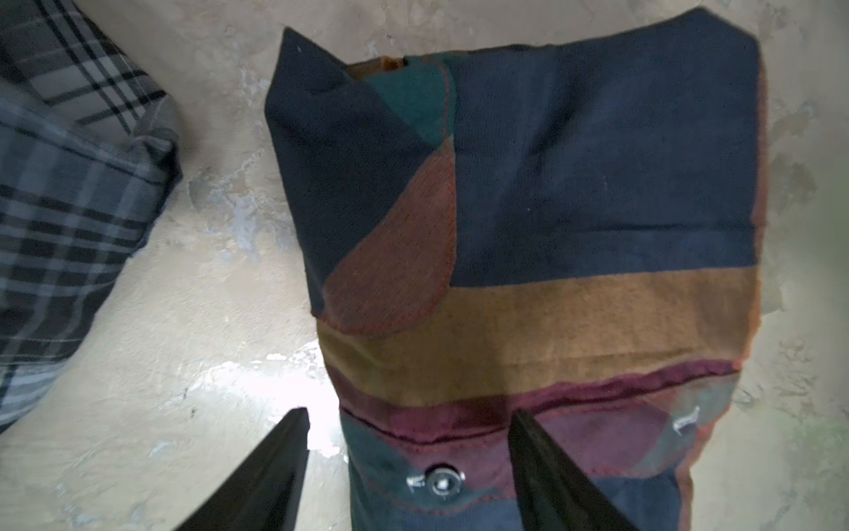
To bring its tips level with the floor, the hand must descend 7.7 centimetres.
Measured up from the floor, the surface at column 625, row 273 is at 7.3 centimetres.
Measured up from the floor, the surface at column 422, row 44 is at 0.0 centimetres.
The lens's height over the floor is 15.9 centimetres.
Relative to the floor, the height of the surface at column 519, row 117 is 5.7 centimetres.
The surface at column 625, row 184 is 6.7 centimetres above the floor.
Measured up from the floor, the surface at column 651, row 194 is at 7.0 centimetres.
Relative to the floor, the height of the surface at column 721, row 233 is 7.7 centimetres.
